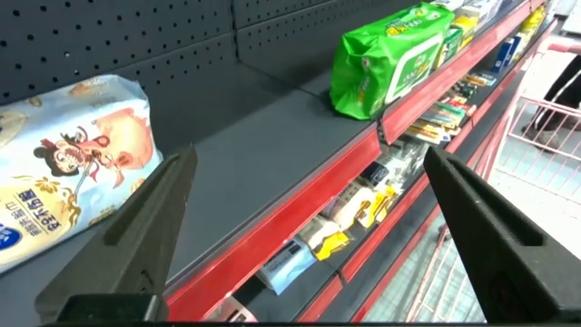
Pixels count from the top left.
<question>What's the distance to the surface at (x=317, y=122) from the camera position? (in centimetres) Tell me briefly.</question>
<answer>41.0 centimetres.</answer>
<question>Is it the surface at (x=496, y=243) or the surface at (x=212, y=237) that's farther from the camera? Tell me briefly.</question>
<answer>the surface at (x=212, y=237)</answer>
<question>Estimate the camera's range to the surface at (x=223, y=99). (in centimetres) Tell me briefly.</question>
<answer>46.1 centimetres, roughly.</answer>
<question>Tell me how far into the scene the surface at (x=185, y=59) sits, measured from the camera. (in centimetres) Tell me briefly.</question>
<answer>49.4 centimetres.</answer>
